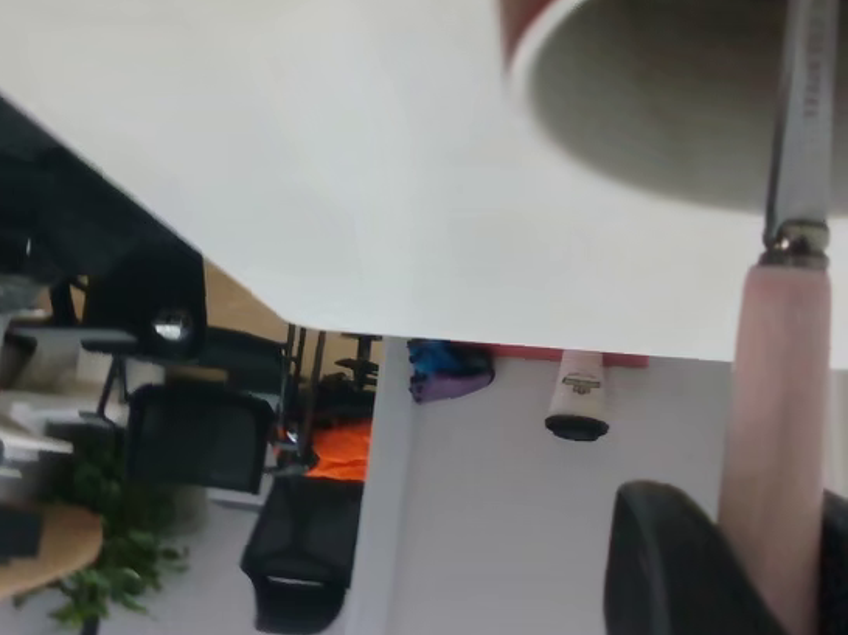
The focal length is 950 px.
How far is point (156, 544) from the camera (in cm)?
496.3
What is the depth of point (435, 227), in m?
0.43
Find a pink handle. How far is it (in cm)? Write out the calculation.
Pixel: (766, 367)
Edge pixels: (765, 602), (783, 267)
Apparent size = sqrt((783 - 765)^2 + (602 - 267)^2) = 335 px
Actual size: about 3.8 cm
Distance = focal length * actual size / apparent size = 950 * 3.8 / 335 = 10.8 cm
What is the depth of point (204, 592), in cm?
484.9
